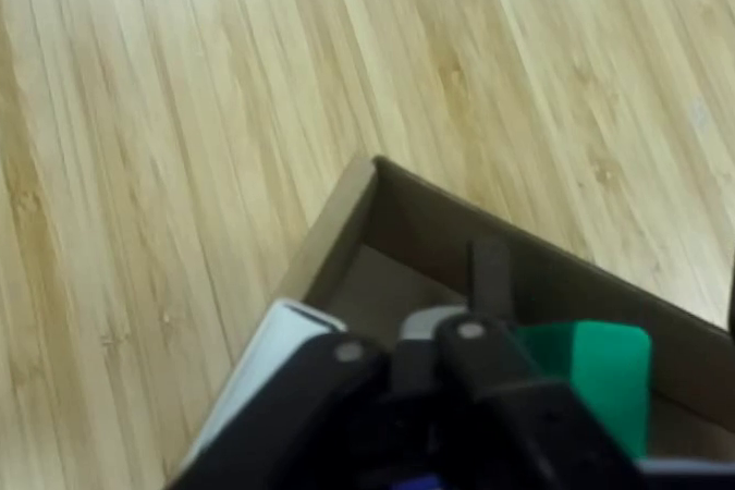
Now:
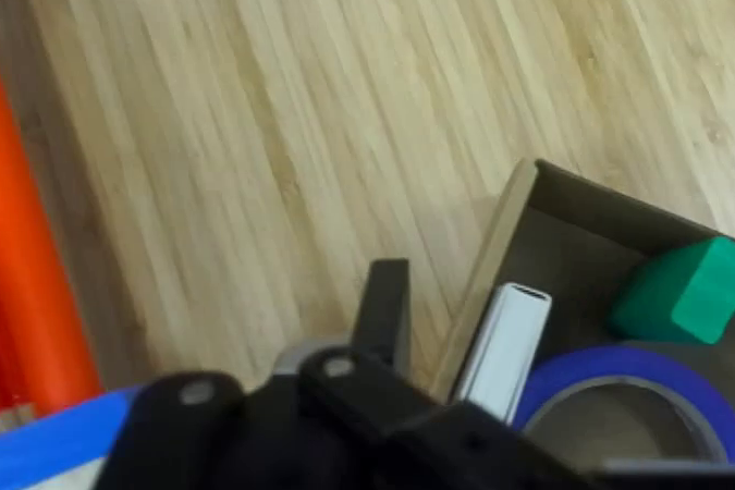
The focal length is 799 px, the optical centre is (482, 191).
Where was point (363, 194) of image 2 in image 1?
[133, 218]
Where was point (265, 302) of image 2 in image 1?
out of view
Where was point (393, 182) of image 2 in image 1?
[179, 204]
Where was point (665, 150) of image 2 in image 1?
[543, 189]
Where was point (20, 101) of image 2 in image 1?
out of view
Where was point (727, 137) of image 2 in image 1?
[619, 179]
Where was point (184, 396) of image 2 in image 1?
on the gripper
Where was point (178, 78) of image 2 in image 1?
out of view
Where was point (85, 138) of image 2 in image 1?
out of view
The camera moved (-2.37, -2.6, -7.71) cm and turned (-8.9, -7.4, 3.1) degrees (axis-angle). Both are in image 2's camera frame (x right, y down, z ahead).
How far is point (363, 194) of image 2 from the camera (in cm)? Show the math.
In image 1: (133, 218)
Lens distortion: small
With the camera's turn undone = (133, 218) rotated by (8.9, 7.4, -3.1) degrees = (247, 110)
Shift in x = 247 - 363 = -116 px
Pixels from centre = 247 - 482 = -235 px
Depth = (focal length × move right - pixels from centre × move ahead) / shift = (799 × (-2.37) - (-235) × (-7.71)) / (-116) = (-1893.63 - 1811.85) / (-116) = -3705.48 / (-116) = 31.9 cm
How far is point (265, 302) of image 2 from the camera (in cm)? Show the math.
In image 1: out of view, so can't triangulate
Estimated depth ≈ 31.4 cm
